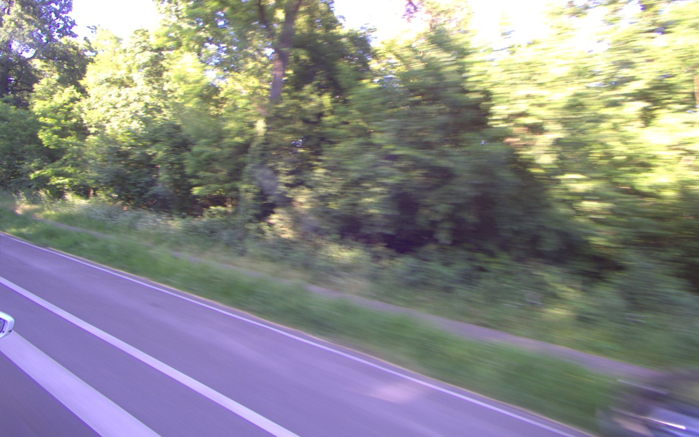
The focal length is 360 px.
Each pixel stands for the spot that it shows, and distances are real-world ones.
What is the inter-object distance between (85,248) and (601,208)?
43.9 ft

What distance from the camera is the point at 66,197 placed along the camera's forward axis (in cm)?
2254

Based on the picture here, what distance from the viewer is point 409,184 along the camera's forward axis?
346 inches

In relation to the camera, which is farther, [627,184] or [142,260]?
[627,184]

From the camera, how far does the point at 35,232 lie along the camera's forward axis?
11.5m

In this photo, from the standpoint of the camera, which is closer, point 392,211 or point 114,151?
point 392,211

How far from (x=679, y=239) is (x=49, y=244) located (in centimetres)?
1878

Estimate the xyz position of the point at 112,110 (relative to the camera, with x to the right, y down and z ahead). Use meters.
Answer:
(-17.39, -8.26, 26.15)

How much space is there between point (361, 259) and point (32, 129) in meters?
26.3

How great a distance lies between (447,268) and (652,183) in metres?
6.17

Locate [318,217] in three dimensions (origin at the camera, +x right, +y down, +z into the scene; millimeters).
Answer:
(-1132, -363, 12558)

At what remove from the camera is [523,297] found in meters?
7.89

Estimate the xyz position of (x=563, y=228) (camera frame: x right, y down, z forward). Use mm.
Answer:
(4922, -1, 8350)

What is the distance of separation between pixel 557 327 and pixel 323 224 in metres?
6.45

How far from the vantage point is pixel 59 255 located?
8882 mm

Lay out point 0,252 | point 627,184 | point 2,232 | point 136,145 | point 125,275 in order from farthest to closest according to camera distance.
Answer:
1. point 136,145
2. point 2,232
3. point 627,184
4. point 0,252
5. point 125,275

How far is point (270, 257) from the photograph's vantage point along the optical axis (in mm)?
10941

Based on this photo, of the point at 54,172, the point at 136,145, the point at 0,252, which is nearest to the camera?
the point at 0,252

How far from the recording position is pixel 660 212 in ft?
34.9

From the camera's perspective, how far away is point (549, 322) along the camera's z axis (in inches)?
281

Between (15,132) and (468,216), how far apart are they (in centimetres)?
2960

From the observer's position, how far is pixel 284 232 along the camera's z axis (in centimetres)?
1346

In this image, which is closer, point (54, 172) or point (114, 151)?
point (114, 151)
